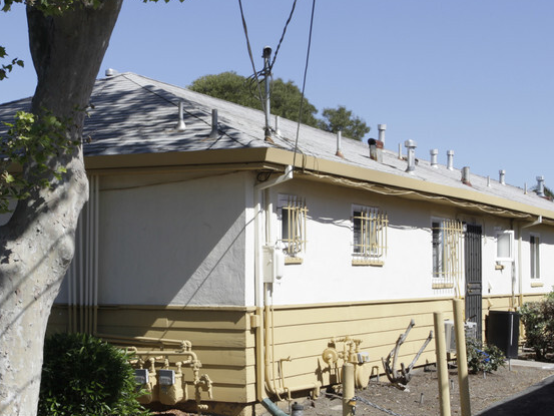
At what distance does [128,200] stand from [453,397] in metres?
5.16

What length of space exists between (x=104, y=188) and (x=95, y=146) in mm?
511

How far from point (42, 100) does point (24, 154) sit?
0.66m

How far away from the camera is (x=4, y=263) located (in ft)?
23.0

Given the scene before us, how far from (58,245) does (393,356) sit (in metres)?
7.86

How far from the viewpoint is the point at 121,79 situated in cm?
1488

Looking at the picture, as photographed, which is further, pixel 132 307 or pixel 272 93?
pixel 272 93

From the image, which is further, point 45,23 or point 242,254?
point 242,254

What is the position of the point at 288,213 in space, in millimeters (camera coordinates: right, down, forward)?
(120, 58, 11620)

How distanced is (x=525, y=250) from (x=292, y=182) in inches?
443

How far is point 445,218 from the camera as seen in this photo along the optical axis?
16.9 meters

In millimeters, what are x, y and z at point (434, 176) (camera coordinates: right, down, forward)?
(3167, -634, 20751)

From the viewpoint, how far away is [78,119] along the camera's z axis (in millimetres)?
7671

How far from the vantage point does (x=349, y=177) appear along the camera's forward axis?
12.3m

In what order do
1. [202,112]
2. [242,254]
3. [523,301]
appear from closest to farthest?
1. [242,254]
2. [202,112]
3. [523,301]

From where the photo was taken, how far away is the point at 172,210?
11004 mm

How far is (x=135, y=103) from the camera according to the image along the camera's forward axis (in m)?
13.3

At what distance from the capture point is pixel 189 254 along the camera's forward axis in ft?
35.7

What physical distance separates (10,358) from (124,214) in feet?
14.5

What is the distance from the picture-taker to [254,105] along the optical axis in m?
42.0

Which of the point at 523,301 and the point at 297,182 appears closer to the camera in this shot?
the point at 297,182

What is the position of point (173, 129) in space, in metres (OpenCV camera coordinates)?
(-1.23, -0.94, 11.78)

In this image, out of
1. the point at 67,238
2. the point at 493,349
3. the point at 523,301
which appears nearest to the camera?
the point at 67,238
